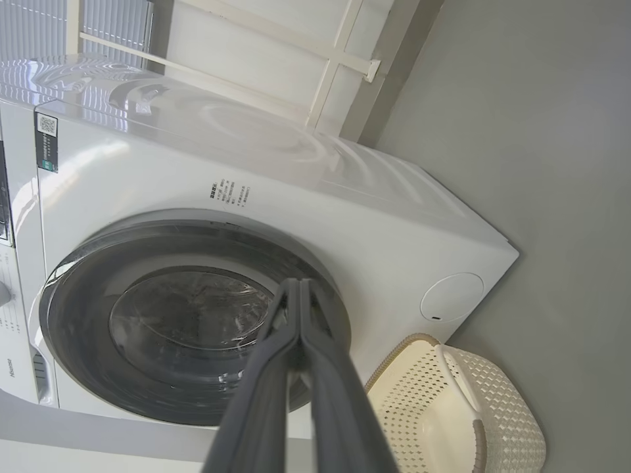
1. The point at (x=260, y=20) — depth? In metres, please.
0.867m
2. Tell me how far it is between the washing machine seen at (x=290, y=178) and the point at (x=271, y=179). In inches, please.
1.2in
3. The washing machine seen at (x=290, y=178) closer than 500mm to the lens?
yes
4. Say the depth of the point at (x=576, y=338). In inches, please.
16.4in
